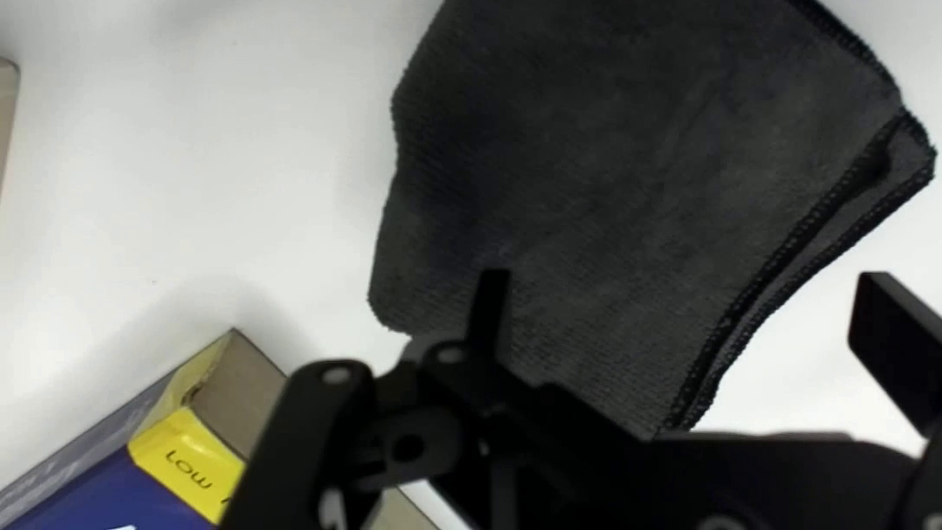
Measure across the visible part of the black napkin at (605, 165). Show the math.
True span: about 15.3 cm
Endpoints: (442, 7), (764, 319)
Span in pixels = sqrt((764 - 442)^2 + (319 - 7)^2) = 448 px
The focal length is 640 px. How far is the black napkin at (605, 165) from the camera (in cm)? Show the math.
Distance from the camera = focal length * true span / span in pixels = 640 * 15.3 / 448 = 21.9 cm
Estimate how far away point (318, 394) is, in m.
0.102
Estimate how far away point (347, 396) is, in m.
0.102
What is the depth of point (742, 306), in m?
0.225
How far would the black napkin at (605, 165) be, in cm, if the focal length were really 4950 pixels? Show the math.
Distance from the camera = focal length * true span / span in pixels = 4950 * 15.3 / 448 = 169.1 cm
